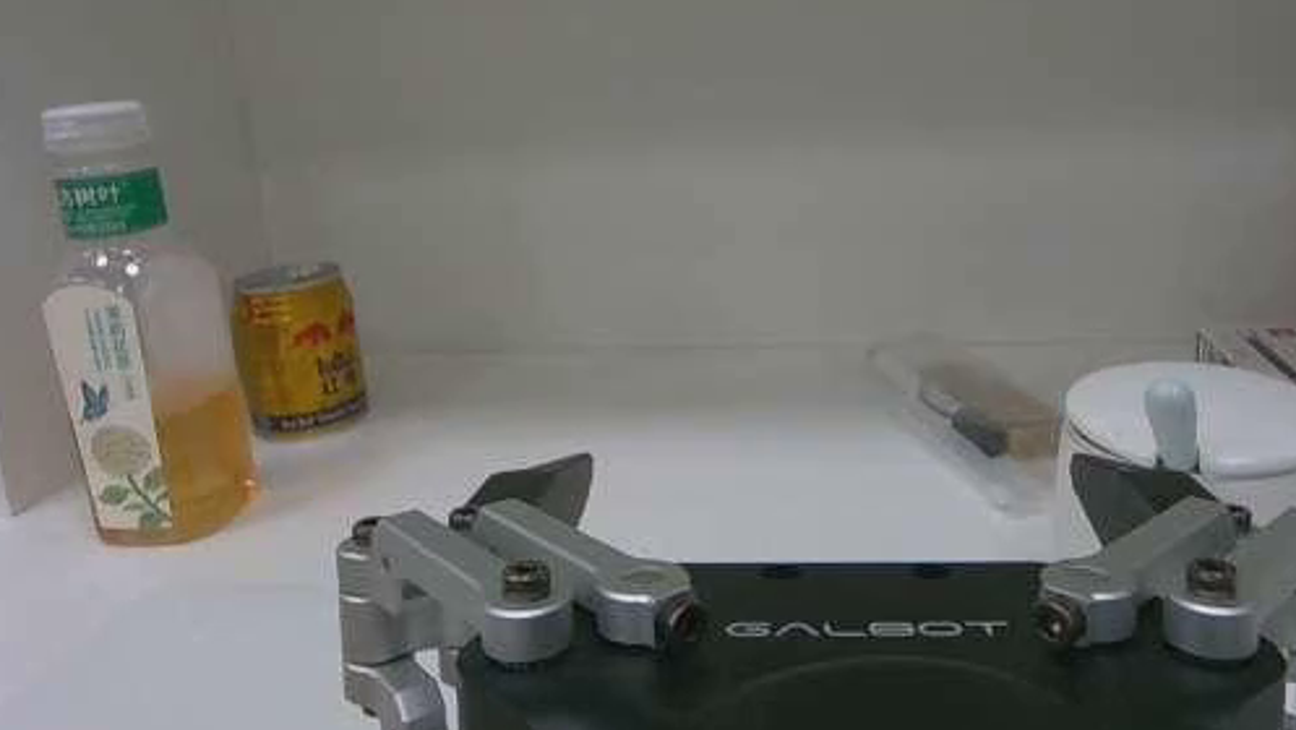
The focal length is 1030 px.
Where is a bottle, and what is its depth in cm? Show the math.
Pixel: (129, 329)
Opposite edges: (90, 106), (182, 539)
Size in the image = √((182 − 90)² + (539 − 106)²) = 443 px
Real size ≈ 20.2 cm
Depth = focal length × real size ÷ size in the image = 1030 × 20.2 ÷ 443 = 47.0 cm
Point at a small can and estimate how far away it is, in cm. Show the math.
Pixel: (301, 350)
Opposite edges: (285, 266), (310, 431)
Size in the image = √((310 − 285)² + (431 − 266)²) = 167 px
Real size ≈ 9.7 cm
Depth = focal length × real size ÷ size in the image = 1030 × 9.7 ÷ 167 = 59.8 cm
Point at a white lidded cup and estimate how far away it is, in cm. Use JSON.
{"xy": [1195, 439], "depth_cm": 29.6}
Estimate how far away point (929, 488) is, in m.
0.49
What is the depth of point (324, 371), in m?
0.58
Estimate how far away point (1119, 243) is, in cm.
64.9
